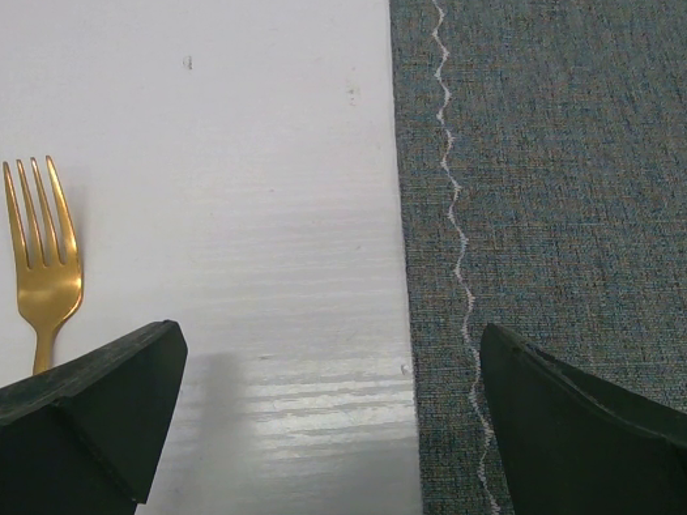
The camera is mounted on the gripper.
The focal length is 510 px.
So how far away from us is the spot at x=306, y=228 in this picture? It's roughly 7.7 in from the lens.
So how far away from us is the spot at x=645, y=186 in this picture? It's roughly 7.8 in from the lens.
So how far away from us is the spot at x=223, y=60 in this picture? It's roughly 8.9 in from the lens.
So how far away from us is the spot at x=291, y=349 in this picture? It's roughly 7.1 in from the lens.
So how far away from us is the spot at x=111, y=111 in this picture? It's roughly 8.6 in from the lens.
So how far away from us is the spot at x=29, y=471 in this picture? It's roughly 3.1 in from the lens.
